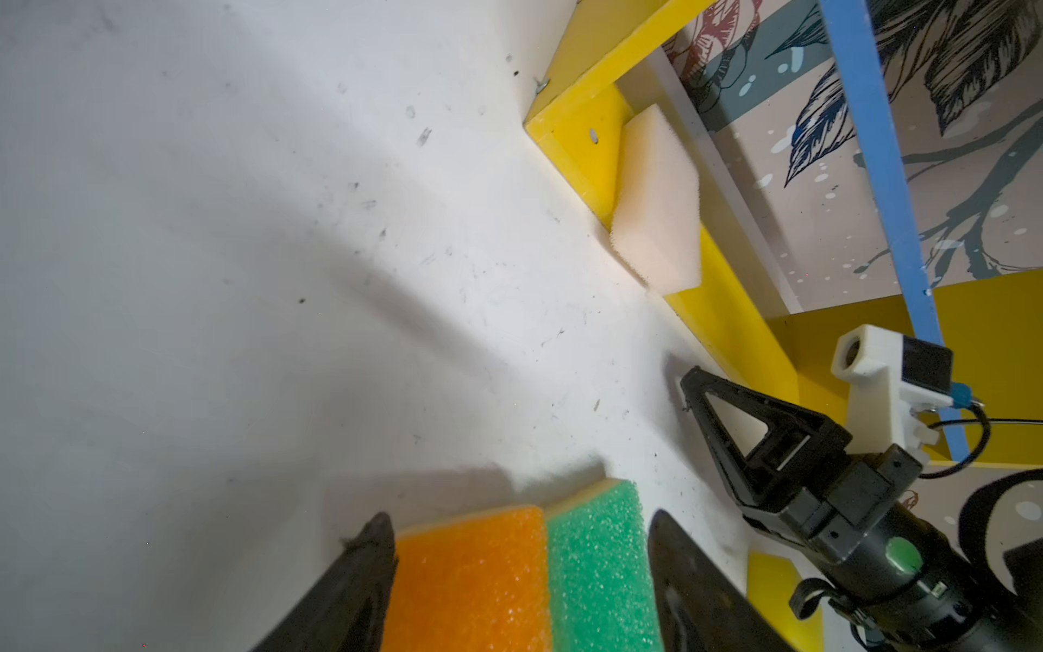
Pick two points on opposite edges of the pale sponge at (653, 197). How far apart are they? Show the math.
Actual span: about 12.5 cm
Edge pixels: (652, 106), (656, 292)
Span in the image = sqrt((656 - 652)^2 + (292 - 106)^2) = 186 px
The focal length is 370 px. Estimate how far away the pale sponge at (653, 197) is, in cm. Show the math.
Distance = focal length * actual span / span in the image = 370 * 12.5 / 186 = 24.9 cm
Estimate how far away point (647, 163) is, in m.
0.247
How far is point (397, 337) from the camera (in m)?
0.139
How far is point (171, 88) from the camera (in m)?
0.106
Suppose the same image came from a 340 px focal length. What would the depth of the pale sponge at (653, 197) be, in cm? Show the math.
Distance = focal length * actual span / span in the image = 340 * 12.5 / 186 = 22.8 cm
